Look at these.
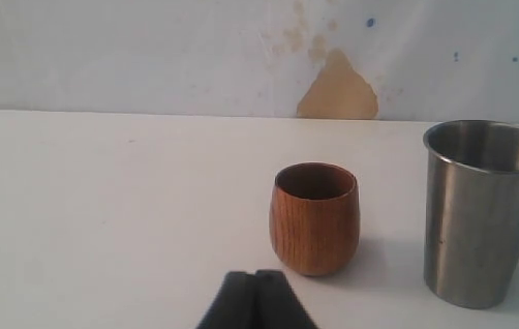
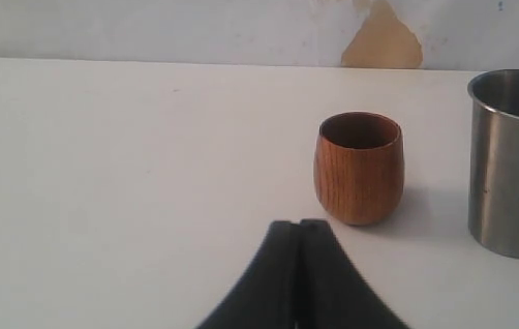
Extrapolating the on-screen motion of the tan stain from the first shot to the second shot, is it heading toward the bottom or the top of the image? the top
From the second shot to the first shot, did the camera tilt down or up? up
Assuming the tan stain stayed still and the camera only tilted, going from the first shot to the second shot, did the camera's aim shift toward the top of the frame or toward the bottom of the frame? toward the bottom of the frame
